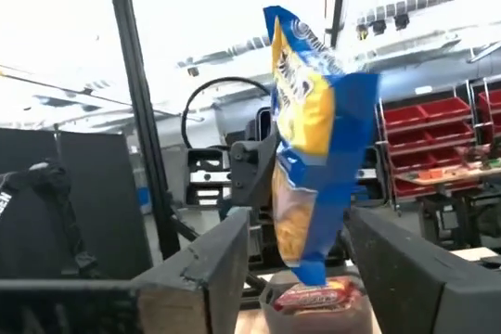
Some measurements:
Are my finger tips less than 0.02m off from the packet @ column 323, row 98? No
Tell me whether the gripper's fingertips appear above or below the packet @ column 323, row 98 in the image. Below
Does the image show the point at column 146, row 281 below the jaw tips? Yes
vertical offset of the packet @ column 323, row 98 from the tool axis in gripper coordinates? Up 0.040m
